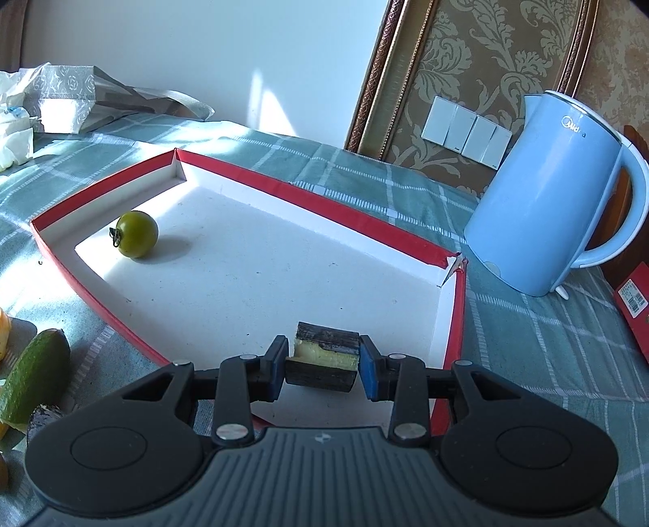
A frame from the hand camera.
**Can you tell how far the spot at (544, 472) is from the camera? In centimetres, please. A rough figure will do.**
4 cm

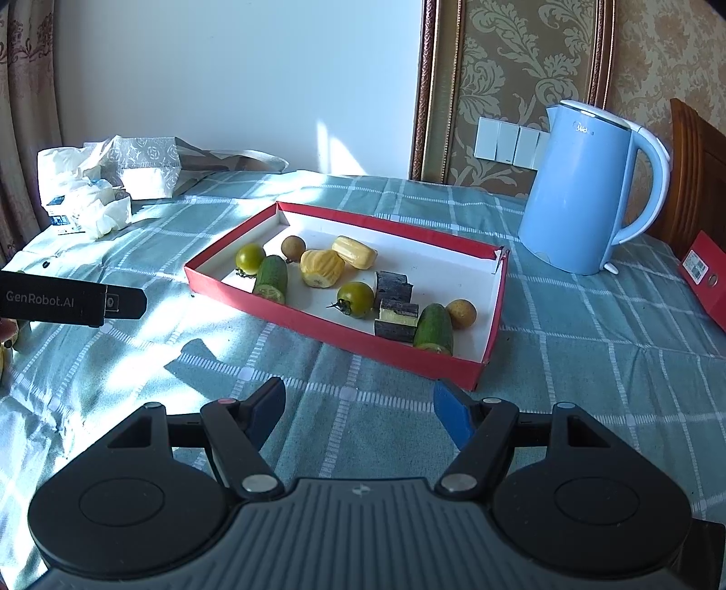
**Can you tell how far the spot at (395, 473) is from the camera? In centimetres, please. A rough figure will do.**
21 cm

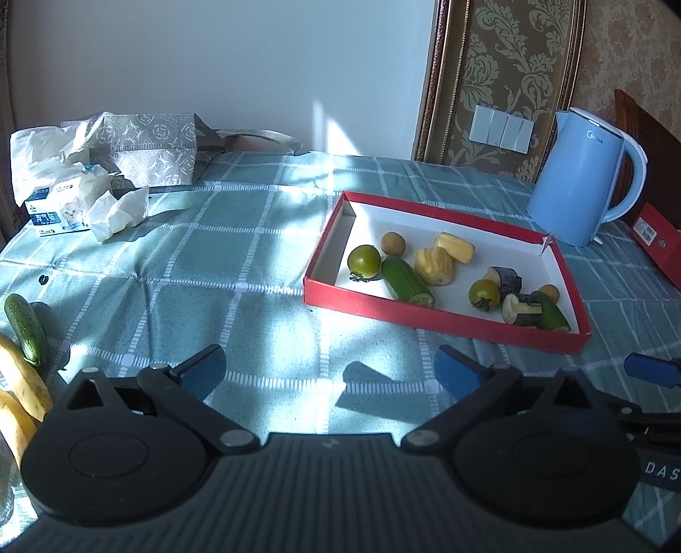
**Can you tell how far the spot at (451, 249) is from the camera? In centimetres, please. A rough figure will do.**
35 cm

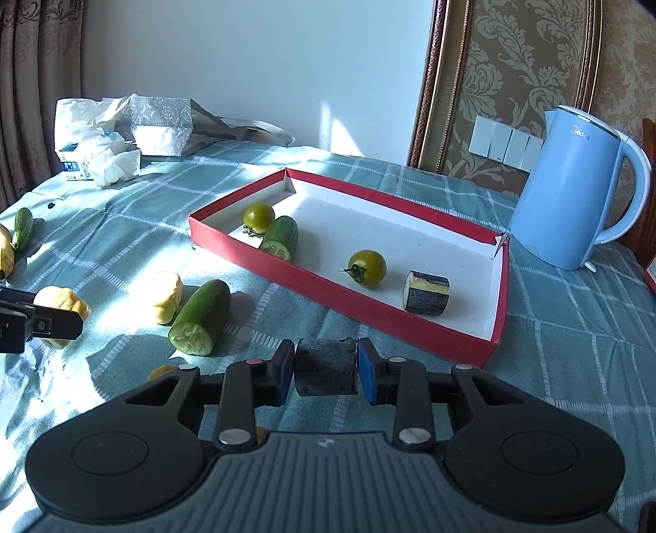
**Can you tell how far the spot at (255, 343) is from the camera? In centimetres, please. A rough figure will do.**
23 cm

